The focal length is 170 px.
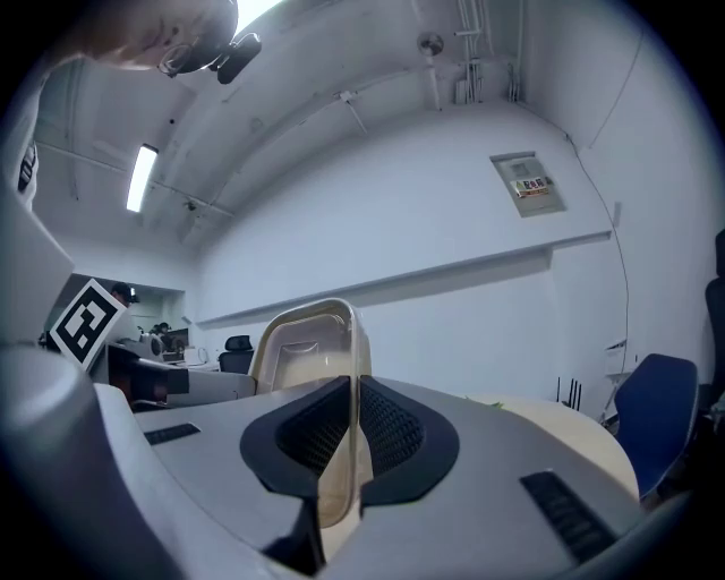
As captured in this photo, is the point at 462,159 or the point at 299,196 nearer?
the point at 462,159

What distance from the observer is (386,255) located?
1.17 m

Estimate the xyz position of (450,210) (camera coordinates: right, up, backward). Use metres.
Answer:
(0.615, 0.534, -1.025)

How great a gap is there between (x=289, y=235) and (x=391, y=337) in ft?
4.40

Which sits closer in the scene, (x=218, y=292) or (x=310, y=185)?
(x=310, y=185)

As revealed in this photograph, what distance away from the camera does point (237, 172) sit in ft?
4.98

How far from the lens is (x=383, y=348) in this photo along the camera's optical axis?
122.5cm

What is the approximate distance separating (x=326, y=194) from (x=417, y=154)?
87.5 centimetres

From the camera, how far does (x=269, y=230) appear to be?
1.75 m

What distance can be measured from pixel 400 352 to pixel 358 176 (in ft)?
4.95

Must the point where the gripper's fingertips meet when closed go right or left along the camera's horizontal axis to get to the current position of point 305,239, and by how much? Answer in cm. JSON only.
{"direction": "left", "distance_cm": 49.3}

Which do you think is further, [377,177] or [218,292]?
[218,292]

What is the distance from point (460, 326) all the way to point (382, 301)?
0.58 metres

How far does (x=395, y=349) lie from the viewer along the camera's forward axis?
118.7 centimetres

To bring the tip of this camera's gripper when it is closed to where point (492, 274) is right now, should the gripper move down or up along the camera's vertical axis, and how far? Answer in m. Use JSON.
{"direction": "up", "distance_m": 0.146}

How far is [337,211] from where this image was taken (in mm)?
1393

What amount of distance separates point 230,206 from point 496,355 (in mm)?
3533

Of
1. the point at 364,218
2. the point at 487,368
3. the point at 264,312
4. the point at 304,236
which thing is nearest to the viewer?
the point at 487,368

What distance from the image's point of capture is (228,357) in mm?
1537

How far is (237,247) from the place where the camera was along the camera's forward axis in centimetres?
200.9

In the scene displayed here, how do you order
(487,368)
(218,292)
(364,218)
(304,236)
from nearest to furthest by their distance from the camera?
(487,368) → (364,218) → (304,236) → (218,292)

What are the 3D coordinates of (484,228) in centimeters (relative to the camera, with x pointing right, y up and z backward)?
(80.0, 38.8, -92.3)

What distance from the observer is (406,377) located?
1121 millimetres

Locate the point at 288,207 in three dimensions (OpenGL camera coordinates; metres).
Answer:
(-0.773, 0.872, -1.667)

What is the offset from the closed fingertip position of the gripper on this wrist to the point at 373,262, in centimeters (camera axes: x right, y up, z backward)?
(10.2, 23.9, -109.3)

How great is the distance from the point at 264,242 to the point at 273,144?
1101 millimetres

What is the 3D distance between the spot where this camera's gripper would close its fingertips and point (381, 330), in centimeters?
119.0
